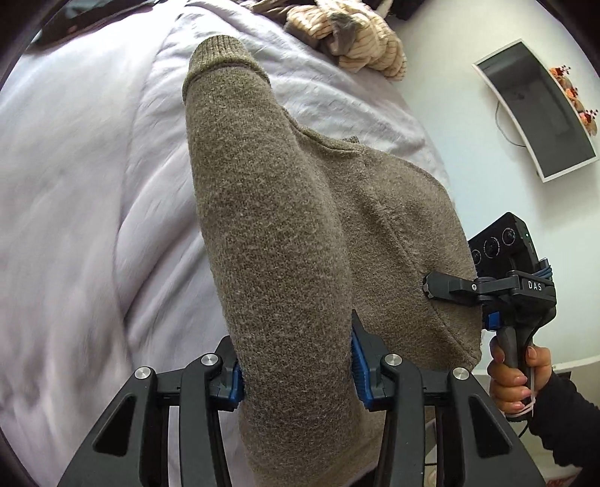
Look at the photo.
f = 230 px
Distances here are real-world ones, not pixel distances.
| point (253, 90) to point (150, 357) dist | 9.7 inches |
| additional distance point (150, 357) beyond point (253, 90) | 4.0 inches |
| distance from camera to point (155, 111) | 9.6 inches |
